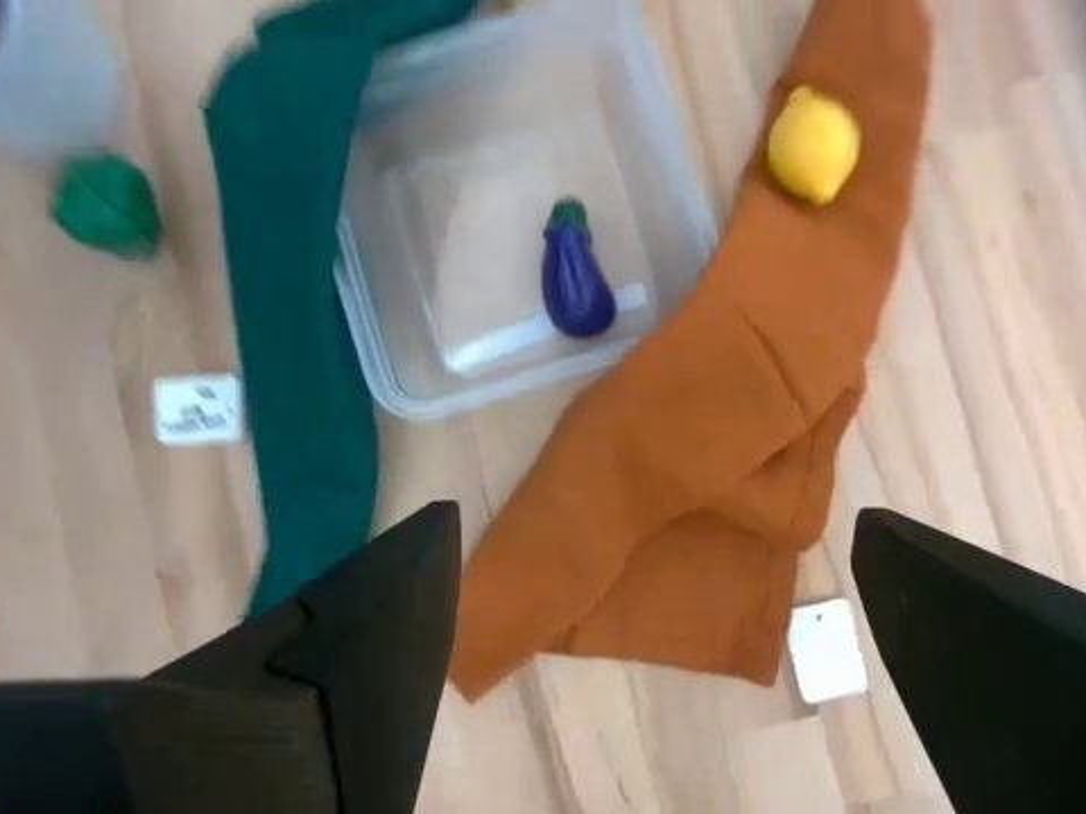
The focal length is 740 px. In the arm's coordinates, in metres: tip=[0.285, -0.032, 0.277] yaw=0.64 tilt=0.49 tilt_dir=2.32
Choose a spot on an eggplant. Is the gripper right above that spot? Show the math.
Eggplant: at (580, 272)
Where the gripper would land: (634, 520)
Gap right in the image ≈ -0.026 m
Gap up in the image ≈ 0.123 m
Image right, in the arm's axes = (cos(yaw), sin(yaw)) = (cos(0.64), sin(0.64)) = (0.802, 0.597)
Image up, in the arm's axes = (-sin(yaw), cos(yaw)) = (-0.597, 0.802)
Move = gap right × image right + gap up × image up = -0.026 × (0.802, 0.597) + 0.123 × (-0.597, 0.802) = (-0.094, 0.083) m
Goal = tip + move = (0.285, -0.032) + (-0.094, 0.083) = (0.191, 0.051) m
Distance to move = √((-0.094)² + 0.083²) = 0.125 m
Lined up (within 0.02 m)? 0.125 ≥ 0.02, so no
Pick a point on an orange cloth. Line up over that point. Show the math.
Orange cloth: at (736, 430)
Where the gripper would land: (634, 520)
Gap right in the image ≈ 0.047 m
Gap up in the image ≈ 0.042 m
Image right, in the arm's axes = (cos(yaw), sin(yaw)) = (cos(0.64), sin(0.64)) = (0.802, 0.597)
Image up, in the arm's axes = (-sin(yaw), cos(yaw)) = (-0.597, 0.802)
Move = gap right × image right + gap up × image up = 0.047 × (0.802, 0.597) + 0.042 × (-0.597, 0.802) = (0.013, 0.062) m
Goal = tip + move = (0.285, -0.032) + (0.013, 0.062) = (0.298, 0.030) m
Distance to move = √(0.013² + 0.062²) = 0.063 m
Lined up to begin with (within 0.02 m)? 0.063 ≥ 0.02, so no
